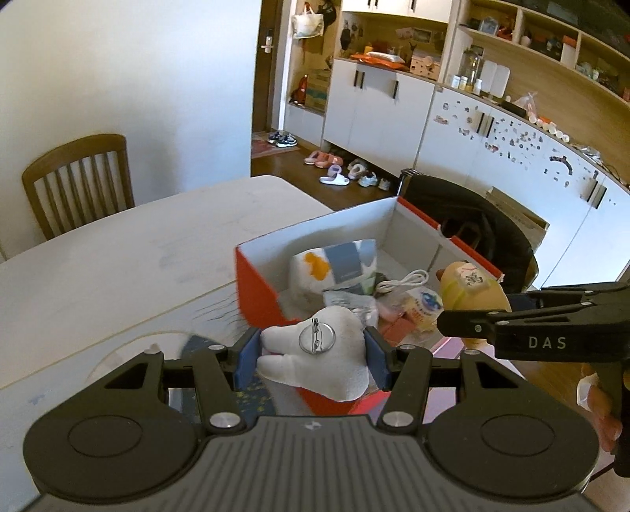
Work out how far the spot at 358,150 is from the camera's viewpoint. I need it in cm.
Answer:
231.5 cm
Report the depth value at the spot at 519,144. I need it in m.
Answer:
1.306 m
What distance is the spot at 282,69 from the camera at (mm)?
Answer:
2485 mm
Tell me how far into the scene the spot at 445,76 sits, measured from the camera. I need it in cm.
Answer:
151.1 cm
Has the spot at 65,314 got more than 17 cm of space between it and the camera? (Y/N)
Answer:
Y
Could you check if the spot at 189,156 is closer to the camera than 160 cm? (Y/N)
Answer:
Y
